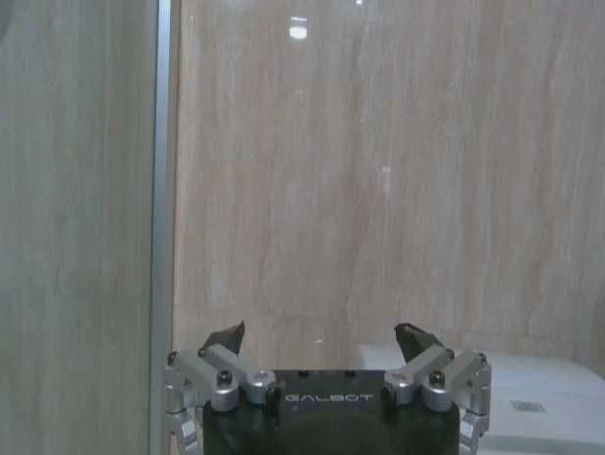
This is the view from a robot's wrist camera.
[request] What's the distance to pixel (x=372, y=85) from the camera position (cm)?
[reply] 61.9 centimeters.
[request] What's the range from the camera to pixel (x=38, y=314) (cm)?
[reply] 60.2 centimeters.
[request] How far away does pixel (x=58, y=262) sit from the point where this was shot (cm)?
[reply] 59.9 centimeters.
[request] Tell me how far into the scene pixel (x=532, y=332) sits, measured from the camera. Give it in cm.
[reply] 62.0 centimeters.
[request] I'm wondering how far pixel (x=404, y=205) is from pixel (x=156, y=445). Give it in cm.
[reply] 58.2 centimeters.
